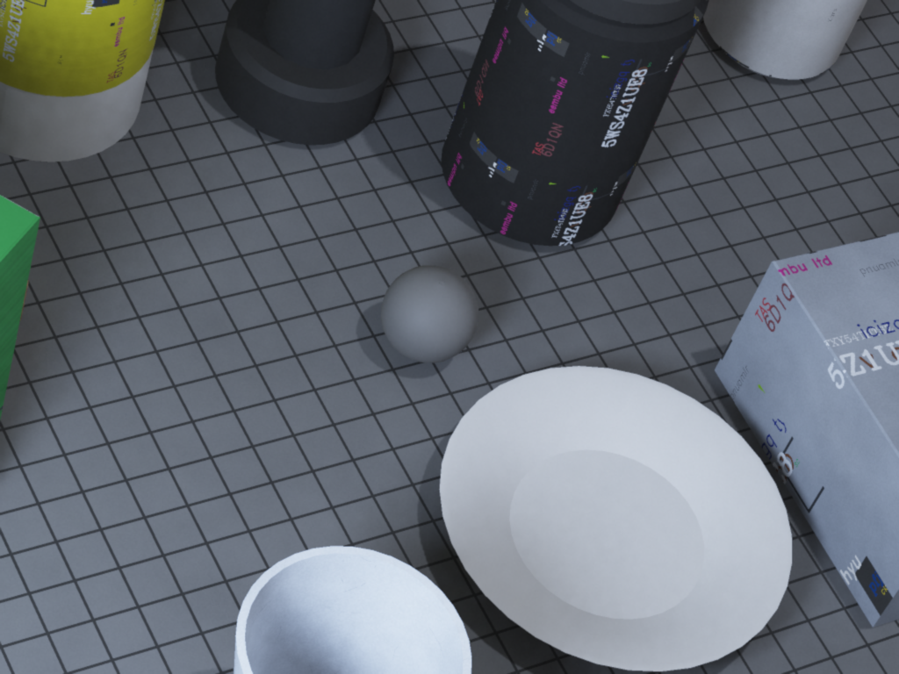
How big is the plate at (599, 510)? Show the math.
Physical span: about 14.4 cm
Edge pixels: (451, 436), (780, 600)
Span in the image = sqrt((780 - 451)^2 + (600 - 436)^2) = 368 px
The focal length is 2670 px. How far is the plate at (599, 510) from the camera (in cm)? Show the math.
Distance = focal length * physical span / span in the image = 2670 * 14.4 / 368 = 104.5 cm
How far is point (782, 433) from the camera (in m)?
1.094
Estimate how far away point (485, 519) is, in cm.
103.9
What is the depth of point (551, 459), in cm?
107.4
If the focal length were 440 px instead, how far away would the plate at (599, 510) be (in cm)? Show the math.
Distance = focal length * physical span / span in the image = 440 * 14.4 / 368 = 17.2 cm
